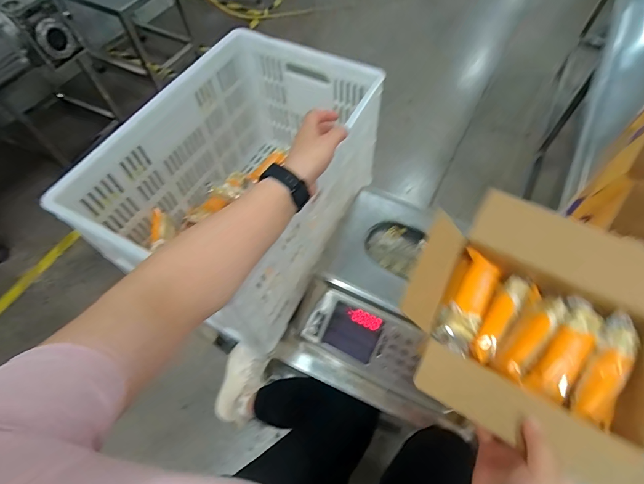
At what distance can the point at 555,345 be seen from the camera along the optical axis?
371mm

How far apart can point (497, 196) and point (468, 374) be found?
223 mm

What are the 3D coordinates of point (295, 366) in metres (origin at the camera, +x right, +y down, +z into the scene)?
(-0.048, 0.231, 0.629)

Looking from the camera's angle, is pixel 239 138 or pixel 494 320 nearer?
pixel 494 320

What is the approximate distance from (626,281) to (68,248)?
5.279 ft

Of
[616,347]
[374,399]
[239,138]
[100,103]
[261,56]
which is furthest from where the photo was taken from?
[100,103]

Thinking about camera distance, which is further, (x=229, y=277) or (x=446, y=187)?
(x=446, y=187)

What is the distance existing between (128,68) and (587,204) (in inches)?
82.77

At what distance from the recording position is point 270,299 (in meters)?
0.53

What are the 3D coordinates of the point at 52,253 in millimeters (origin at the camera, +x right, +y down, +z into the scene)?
(-1003, 46, 1315)

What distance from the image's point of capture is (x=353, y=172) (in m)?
0.66

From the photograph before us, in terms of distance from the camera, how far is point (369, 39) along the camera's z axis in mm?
1863

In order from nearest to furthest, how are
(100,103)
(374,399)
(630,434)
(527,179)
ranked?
(630,434), (374,399), (527,179), (100,103)

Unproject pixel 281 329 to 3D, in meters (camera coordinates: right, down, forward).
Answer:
(-0.072, 0.158, 0.616)

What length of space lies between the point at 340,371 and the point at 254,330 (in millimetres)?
181

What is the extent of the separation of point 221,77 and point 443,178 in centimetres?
107.3

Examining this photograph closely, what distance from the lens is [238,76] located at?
0.68 m

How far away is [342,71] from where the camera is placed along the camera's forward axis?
23.85 inches

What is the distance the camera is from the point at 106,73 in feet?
6.02

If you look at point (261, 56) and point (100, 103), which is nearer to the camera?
point (261, 56)

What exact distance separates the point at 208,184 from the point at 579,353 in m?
0.68

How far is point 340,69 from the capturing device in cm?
60.4

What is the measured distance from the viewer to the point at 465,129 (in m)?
1.67
